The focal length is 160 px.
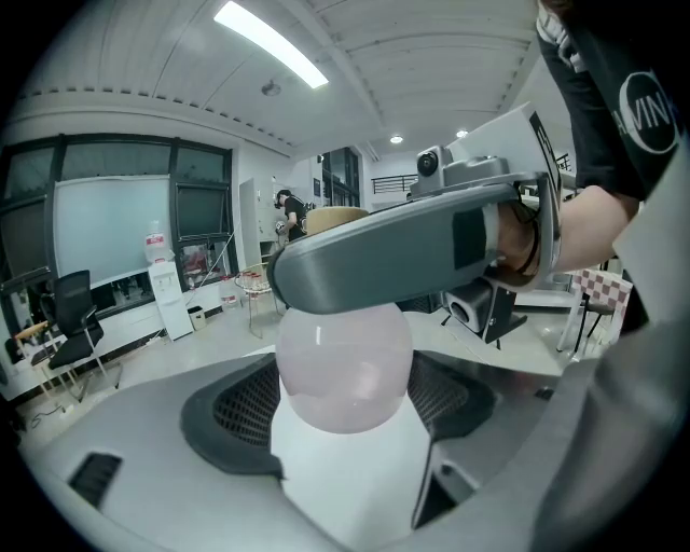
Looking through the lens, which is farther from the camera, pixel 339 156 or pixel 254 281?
pixel 339 156

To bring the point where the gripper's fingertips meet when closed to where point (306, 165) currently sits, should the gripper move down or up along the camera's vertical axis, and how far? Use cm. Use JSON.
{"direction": "up", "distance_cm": 259.8}

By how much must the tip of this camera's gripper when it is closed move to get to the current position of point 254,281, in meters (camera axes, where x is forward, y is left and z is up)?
(1.861, 1.197, -0.043)

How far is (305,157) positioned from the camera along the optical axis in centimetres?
278.5

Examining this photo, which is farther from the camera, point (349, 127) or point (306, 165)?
point (306, 165)

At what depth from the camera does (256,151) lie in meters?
2.168

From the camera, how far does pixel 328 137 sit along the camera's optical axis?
96.47 inches

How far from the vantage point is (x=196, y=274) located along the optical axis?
188.3cm

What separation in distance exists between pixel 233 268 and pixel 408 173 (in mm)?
7718

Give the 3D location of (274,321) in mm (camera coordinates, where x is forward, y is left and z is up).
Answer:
(1769, 831, -552)

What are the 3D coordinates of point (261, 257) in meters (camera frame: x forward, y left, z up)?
(2.189, 1.216, 0.253)

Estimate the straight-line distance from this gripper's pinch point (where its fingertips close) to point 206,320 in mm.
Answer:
2463

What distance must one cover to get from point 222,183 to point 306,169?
197.5 cm

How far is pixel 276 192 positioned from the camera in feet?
7.298

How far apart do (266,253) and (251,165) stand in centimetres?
155.3

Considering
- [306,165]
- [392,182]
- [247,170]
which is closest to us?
[247,170]

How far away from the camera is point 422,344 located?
1281mm

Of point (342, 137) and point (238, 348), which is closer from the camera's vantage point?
point (238, 348)

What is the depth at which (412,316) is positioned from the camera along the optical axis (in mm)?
1764

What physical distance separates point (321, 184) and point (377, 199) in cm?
433.2

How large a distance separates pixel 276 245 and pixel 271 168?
4.995 ft

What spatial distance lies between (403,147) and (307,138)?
212.11 inches

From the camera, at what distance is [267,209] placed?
2.139m

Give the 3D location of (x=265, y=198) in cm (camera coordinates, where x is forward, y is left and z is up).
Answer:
(207.6, 114.6, 108.9)

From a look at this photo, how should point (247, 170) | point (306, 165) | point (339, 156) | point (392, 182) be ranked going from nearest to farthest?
point (247, 170) < point (306, 165) < point (339, 156) < point (392, 182)

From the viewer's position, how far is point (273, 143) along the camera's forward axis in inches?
92.20

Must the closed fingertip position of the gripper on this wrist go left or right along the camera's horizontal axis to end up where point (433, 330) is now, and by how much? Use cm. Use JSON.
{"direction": "right", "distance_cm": 87.5}
